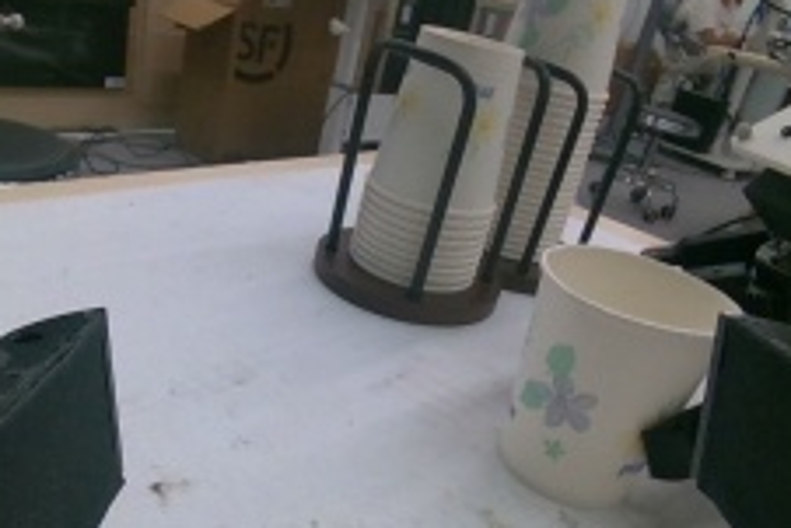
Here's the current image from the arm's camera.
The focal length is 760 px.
The cup @ 614,358, length end to end?

9.8cm

Teleop here, how wide is the cup @ 614,358 so I can set the jaws?

5.4cm

What is the distance between the camera and the cup @ 614,358?

24.9cm

